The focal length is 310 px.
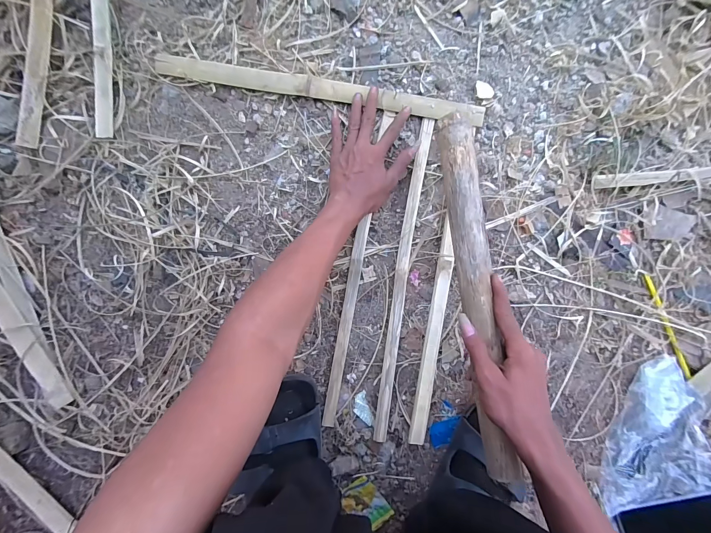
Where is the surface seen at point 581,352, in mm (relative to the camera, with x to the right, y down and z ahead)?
(343, 130, 468)

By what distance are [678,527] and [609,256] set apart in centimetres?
39.9

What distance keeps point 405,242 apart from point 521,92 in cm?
28.7

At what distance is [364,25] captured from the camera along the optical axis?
46.8 cm

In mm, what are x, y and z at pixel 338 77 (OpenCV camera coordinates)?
(-25, -286, 468)

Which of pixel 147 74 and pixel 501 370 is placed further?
pixel 147 74

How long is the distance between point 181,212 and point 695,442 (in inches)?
33.02

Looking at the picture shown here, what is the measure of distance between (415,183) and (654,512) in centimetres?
59.1

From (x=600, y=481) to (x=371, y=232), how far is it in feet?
1.67

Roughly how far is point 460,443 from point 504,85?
1.752 feet

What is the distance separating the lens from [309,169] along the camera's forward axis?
18.82 inches

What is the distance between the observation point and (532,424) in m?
0.30

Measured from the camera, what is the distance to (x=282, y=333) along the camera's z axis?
286 mm

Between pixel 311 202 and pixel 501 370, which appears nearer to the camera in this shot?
pixel 501 370

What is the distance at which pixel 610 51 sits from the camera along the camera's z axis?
0.46 metres

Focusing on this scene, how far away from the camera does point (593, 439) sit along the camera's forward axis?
0.47 metres

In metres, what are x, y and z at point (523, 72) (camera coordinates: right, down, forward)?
(0.255, -0.293, 0.468)

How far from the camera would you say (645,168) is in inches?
17.97

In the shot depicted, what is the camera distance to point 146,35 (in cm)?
47.4

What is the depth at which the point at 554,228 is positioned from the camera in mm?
466
